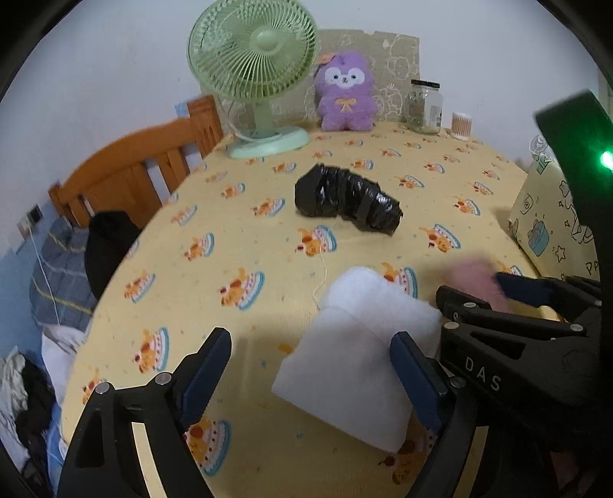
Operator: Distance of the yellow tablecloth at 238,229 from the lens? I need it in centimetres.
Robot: 23.7 centimetres
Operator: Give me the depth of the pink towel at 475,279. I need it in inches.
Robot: 6.3 inches
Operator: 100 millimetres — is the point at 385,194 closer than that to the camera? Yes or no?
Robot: No
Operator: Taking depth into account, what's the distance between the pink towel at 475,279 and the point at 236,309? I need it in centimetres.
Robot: 19.2 centimetres
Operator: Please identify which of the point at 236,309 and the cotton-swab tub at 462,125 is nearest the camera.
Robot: The point at 236,309
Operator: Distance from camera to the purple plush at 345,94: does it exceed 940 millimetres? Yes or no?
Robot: No
